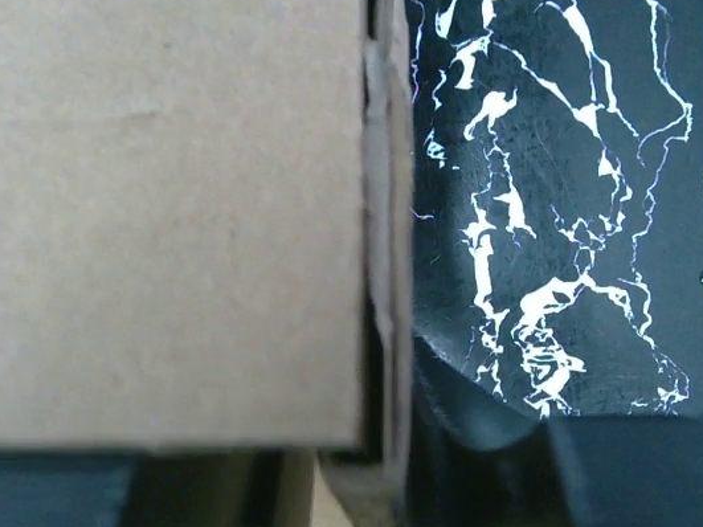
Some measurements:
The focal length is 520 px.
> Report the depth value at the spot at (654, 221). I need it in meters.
0.195 m
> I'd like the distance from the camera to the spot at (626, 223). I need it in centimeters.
19.6 cm
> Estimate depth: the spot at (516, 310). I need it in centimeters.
20.7 cm
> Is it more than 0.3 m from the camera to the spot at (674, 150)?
no
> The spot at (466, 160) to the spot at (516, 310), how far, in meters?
0.063 m
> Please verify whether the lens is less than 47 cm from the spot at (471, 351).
yes
